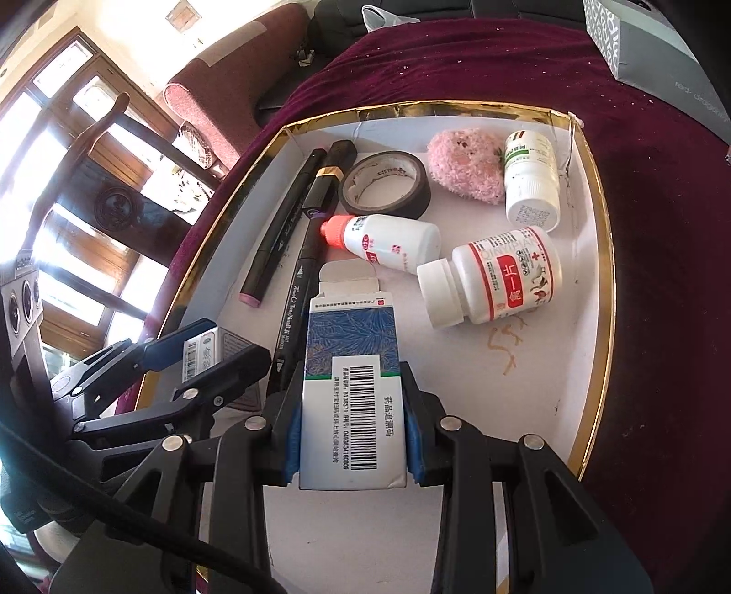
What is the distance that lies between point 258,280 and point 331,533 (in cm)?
15.8

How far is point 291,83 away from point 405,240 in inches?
49.89

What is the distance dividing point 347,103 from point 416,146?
15.0 cm

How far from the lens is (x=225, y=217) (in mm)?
184

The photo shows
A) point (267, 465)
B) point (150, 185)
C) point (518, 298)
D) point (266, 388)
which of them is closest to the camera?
point (267, 465)

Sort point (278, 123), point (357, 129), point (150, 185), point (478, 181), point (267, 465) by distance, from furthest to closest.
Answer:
point (150, 185) → point (278, 123) → point (357, 129) → point (478, 181) → point (267, 465)

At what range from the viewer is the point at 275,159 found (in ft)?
0.68

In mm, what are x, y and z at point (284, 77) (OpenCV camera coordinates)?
(-313, -1063, 1001)

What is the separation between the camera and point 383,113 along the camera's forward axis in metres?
0.17

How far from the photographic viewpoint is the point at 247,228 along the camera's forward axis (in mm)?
202

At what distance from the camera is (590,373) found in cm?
7.8

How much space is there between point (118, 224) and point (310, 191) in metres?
0.52

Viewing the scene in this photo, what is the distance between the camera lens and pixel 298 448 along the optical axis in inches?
3.17

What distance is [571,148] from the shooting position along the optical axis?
106mm

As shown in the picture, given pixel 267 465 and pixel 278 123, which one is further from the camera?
pixel 278 123

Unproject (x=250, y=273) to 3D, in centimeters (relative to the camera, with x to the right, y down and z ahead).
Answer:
(-6.8, -2.0, 18.2)

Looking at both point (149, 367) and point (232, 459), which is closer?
point (232, 459)

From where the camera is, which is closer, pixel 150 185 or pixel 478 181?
pixel 478 181

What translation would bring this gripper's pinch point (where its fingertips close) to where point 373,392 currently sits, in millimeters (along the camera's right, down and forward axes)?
(6, -7, -39)

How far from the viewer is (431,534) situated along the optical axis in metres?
0.09

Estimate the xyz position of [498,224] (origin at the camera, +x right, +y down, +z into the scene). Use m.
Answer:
(0.080, -0.042, 0.135)

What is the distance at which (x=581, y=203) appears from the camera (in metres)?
0.11

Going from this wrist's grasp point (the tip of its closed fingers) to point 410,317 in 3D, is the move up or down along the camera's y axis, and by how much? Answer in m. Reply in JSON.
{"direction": "up", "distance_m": 0.029}

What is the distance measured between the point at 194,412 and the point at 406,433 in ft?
0.27

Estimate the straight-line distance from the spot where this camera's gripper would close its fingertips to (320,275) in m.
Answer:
0.06

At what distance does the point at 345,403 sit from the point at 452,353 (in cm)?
6.1

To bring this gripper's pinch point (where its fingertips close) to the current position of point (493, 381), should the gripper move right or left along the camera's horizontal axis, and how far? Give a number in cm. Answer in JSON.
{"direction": "right", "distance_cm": 6.2}
